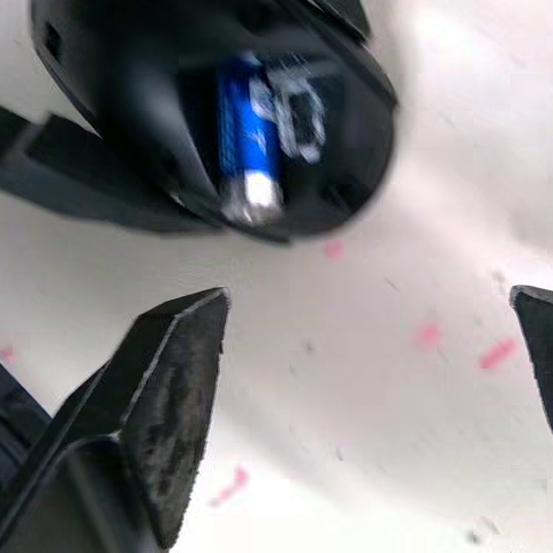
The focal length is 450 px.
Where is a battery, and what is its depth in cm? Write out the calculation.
Pixel: (250, 152)
Opposite edges: (244, 55), (253, 224)
Apparent span = sqrt((253 - 244)^2 + (224 - 55)^2) = 169 px
Real span: about 4.0 cm
Distance = focal length * real span / apparent span = 450 * 4.0 / 169 = 10.7 cm
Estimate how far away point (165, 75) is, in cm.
10.4
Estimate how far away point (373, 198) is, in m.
0.124
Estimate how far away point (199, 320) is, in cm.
8.2
